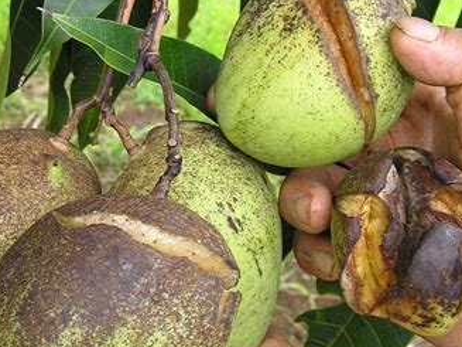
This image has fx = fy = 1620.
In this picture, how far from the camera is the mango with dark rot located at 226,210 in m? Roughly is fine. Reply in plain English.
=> Somewhere near 0.63 meters.
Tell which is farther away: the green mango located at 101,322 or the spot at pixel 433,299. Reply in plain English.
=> The spot at pixel 433,299, by depth.
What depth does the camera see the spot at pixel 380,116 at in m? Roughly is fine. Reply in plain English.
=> Roughly 0.64 meters from the viewpoint.
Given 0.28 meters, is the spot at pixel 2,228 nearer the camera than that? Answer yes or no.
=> No
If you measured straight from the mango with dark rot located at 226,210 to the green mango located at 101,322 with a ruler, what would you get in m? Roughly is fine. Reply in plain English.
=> Roughly 0.09 meters.
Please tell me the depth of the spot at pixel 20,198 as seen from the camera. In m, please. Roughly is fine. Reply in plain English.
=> Close to 0.63 meters.
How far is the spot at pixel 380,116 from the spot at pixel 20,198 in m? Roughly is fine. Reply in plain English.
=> They're about 0.15 meters apart.
